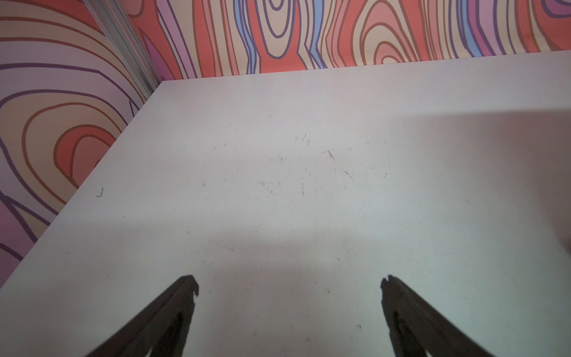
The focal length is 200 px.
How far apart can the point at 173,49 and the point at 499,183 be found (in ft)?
1.697

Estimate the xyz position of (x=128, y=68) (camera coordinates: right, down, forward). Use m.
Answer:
(-0.285, -0.179, 0.358)

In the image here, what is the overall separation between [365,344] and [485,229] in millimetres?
138

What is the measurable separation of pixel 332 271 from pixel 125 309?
166 mm

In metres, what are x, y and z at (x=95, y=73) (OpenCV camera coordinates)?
(-0.290, -0.145, 0.303)

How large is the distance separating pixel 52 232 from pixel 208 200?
0.161 meters

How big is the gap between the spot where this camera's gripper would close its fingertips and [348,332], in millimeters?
78

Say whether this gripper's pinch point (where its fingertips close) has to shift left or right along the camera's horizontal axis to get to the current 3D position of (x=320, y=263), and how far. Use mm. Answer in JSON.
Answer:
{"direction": "right", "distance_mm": 28}

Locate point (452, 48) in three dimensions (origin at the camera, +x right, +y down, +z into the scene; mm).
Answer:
(308, -221, 371)

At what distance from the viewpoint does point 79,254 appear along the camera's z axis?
189mm

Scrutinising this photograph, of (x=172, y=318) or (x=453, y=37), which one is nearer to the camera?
(x=172, y=318)

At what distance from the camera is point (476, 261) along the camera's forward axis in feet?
0.512

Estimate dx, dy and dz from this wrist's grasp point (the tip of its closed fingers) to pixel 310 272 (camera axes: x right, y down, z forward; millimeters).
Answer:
(19, 23, 67)

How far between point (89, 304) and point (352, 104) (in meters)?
0.349

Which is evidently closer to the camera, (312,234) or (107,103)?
(312,234)

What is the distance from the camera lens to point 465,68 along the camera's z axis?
326 millimetres

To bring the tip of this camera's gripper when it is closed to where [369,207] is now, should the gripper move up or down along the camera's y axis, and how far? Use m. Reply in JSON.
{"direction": "up", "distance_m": 0.022}

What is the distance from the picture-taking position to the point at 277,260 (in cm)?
17.0

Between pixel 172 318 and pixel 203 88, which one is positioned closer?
pixel 172 318

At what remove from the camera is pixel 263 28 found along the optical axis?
356mm

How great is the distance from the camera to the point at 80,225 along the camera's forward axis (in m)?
0.208

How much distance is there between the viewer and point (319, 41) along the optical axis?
0.367 m

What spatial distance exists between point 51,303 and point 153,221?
0.089 m

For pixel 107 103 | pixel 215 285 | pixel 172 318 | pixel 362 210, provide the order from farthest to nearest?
1. pixel 107 103
2. pixel 362 210
3. pixel 215 285
4. pixel 172 318

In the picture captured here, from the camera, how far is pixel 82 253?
189 mm

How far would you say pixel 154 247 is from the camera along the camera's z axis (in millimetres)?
186

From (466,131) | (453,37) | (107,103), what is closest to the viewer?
(466,131)
